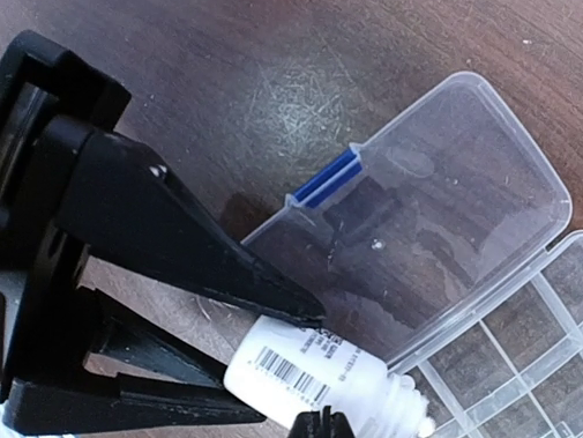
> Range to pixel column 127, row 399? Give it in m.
Close to 0.086 m.
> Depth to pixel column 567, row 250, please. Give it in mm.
I'd estimate 113 mm.
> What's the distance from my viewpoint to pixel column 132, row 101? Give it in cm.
Roughly 20.2 cm.
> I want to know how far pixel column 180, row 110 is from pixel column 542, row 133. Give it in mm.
That's roughly 166 mm.
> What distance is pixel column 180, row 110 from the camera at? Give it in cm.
18.8 cm, roughly.
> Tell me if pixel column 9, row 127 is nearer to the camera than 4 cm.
No
